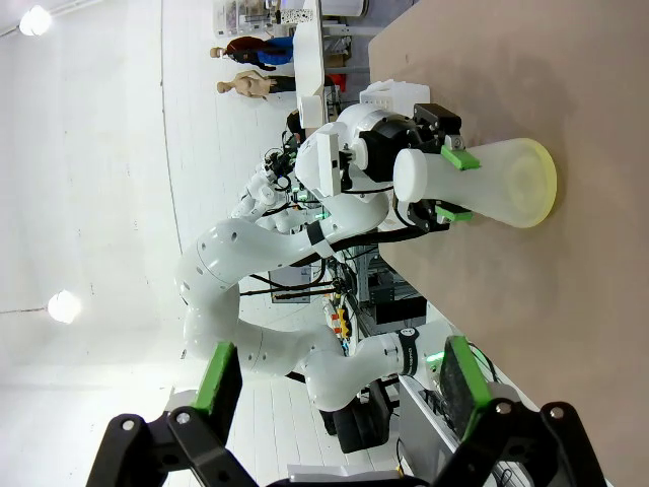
In terms of distance to the camera, between pixel [493, 81] and pixel [606, 393] the larger belongs to pixel [493, 81].
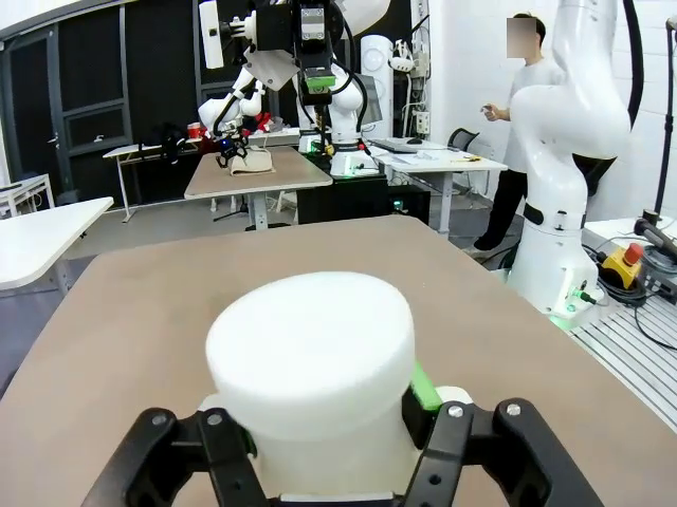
In terms of distance to the camera, between pixel [313, 316] and pixel [226, 452] the larger belongs to pixel [313, 316].
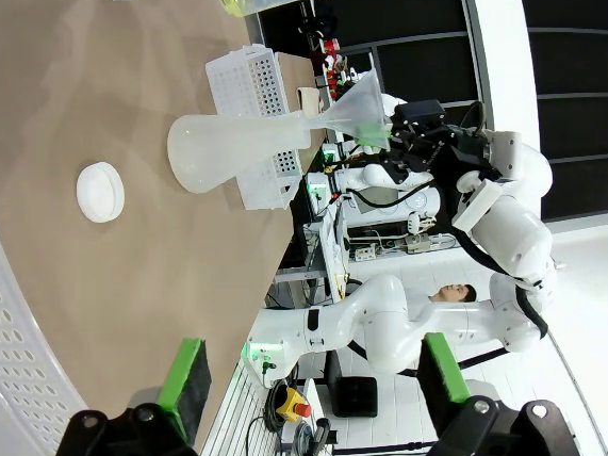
In terms of distance to the camera, between pixel [65, 381] and pixel [71, 304] the larger belongs to pixel [71, 304].
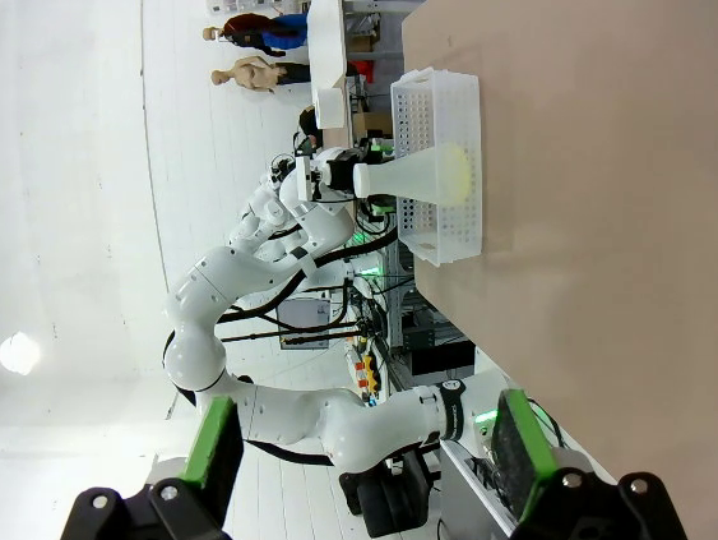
In terms of distance to the camera, between pixel [77, 44] and pixel [422, 483] the larger belongs to pixel [77, 44].
